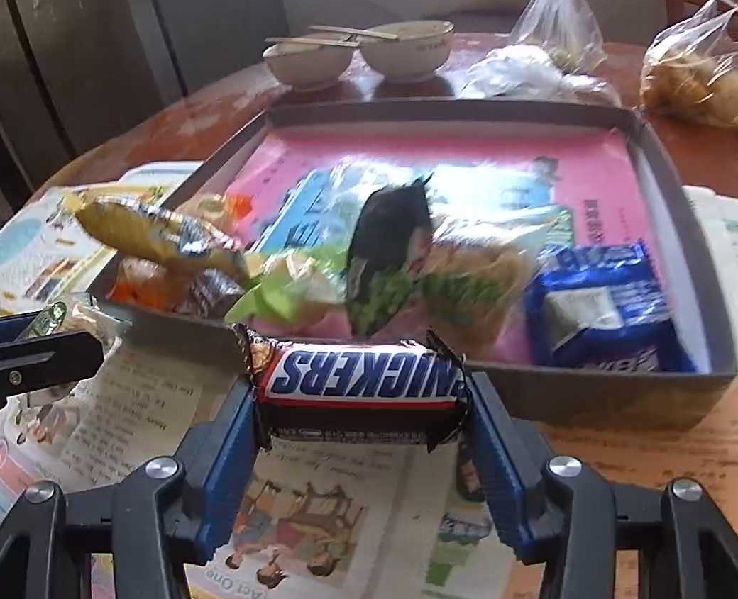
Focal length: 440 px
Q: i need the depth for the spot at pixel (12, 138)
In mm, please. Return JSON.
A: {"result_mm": 1083}
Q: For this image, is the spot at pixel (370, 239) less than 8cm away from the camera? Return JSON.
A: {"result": false}
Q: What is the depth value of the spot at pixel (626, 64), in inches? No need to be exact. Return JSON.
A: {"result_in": 17}
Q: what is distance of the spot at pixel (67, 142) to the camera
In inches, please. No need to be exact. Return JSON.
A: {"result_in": 39}
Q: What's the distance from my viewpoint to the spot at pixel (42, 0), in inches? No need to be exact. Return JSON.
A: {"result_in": 26}
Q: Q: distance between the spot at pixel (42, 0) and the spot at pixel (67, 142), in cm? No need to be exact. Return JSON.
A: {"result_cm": 45}
